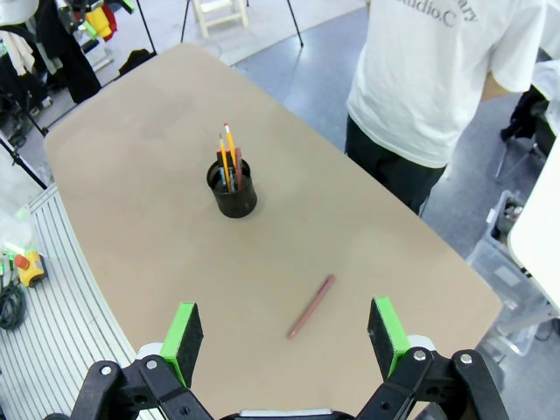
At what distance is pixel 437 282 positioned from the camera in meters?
0.550

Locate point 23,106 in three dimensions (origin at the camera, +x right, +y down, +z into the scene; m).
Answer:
(-2.374, -1.032, 2.102)

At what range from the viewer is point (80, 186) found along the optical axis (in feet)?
2.306

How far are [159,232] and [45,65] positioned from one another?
164.7 cm

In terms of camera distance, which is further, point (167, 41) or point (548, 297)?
point (167, 41)

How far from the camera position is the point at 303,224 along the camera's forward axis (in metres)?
0.623

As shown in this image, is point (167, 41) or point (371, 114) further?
point (167, 41)

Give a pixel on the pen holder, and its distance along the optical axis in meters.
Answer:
(234, 194), 0.562 meters

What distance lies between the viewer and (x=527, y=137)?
6.044 feet

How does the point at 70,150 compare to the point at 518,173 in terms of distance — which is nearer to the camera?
the point at 70,150

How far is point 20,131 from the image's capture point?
2186mm

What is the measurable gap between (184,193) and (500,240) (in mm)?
1573

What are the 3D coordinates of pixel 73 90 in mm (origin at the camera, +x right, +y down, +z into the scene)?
(-1343, -830, 1643)

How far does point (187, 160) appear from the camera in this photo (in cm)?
71.3

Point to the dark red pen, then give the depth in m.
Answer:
(311, 305), 0.544 m

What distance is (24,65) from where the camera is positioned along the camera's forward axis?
49.14 inches

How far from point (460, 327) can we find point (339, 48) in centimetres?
248.8

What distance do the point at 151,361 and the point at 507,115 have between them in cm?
275.6

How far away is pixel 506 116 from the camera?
76.92 inches
